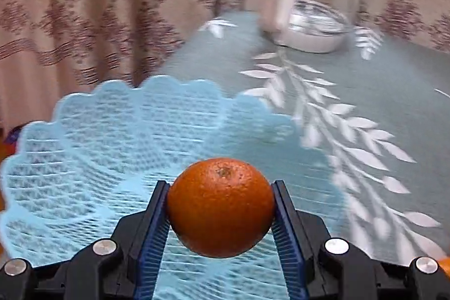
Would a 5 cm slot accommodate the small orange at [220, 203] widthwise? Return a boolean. True
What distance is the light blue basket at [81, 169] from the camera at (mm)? 211 mm
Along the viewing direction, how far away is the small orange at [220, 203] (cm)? 9.8 cm
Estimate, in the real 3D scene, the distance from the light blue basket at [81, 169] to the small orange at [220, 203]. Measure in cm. 15.3 cm
